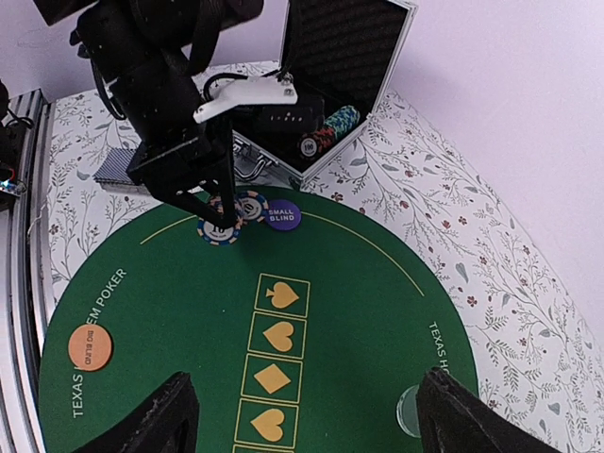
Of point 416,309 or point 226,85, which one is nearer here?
point 226,85

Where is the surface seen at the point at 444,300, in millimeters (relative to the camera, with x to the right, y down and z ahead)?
(178, 95, 373)

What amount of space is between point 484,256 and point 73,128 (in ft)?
2.242

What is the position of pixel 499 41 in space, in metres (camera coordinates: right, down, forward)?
(0.343, -0.320, 0.425)

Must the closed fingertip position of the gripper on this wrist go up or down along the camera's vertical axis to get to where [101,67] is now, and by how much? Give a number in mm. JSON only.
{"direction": "up", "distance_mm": 157}

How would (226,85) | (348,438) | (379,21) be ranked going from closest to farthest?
(226,85)
(348,438)
(379,21)

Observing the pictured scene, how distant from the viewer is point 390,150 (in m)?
0.531

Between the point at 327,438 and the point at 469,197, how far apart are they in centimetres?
44.4

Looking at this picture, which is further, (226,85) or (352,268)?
(352,268)

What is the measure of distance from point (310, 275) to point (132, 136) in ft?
1.098

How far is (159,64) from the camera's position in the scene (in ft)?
0.583

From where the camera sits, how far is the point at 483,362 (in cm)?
33.2

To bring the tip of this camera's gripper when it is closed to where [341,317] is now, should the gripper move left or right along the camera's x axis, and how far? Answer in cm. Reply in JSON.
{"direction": "right", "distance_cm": 3.9}

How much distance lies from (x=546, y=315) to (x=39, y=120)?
931 millimetres

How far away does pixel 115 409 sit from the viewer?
22.7cm

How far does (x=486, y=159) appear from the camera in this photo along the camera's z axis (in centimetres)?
53.6

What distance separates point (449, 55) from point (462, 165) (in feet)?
0.728

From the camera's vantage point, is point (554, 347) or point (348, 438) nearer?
point (348, 438)

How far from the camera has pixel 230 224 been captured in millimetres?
277

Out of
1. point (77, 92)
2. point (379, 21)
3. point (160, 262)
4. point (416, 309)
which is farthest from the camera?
point (77, 92)

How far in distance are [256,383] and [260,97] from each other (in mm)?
247

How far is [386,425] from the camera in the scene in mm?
272

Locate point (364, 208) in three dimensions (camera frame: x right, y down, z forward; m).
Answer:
(0.085, -0.024, 0.438)

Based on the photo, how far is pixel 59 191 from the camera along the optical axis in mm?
346

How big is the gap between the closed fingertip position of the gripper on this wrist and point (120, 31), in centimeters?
21.6

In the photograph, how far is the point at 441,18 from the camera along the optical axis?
50.3 cm

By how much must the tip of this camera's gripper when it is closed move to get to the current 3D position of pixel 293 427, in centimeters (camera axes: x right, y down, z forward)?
(-1.1, 13.4, 16.4)
